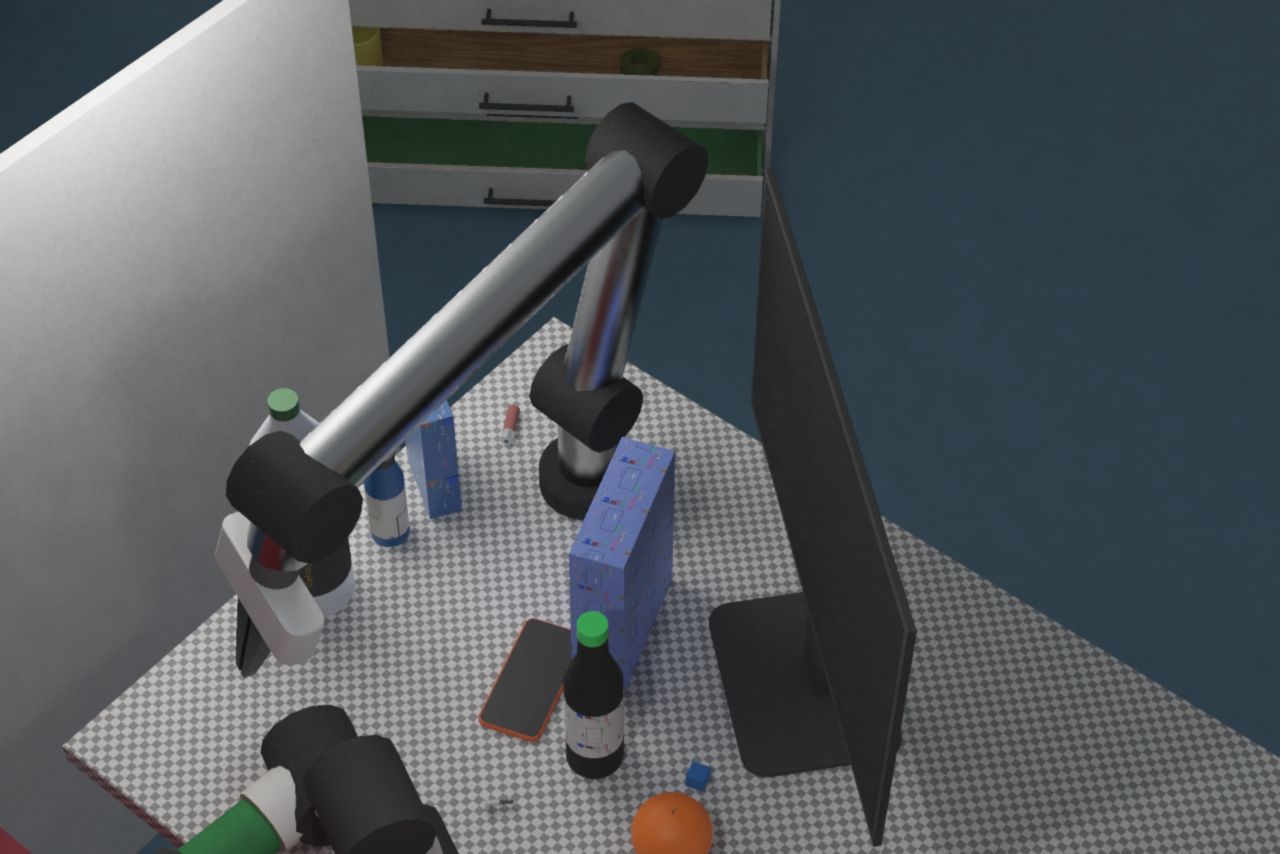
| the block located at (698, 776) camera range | 7.7 feet |
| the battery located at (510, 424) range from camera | 8.8 feet |
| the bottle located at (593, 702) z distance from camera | 7.5 feet |
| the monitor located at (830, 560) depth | 7.2 feet |
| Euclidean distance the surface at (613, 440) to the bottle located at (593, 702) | 1.2 feet |
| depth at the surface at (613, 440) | 8.3 feet |
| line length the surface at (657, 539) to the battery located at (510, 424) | 1.1 feet |
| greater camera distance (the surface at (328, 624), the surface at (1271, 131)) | the surface at (1271, 131) |
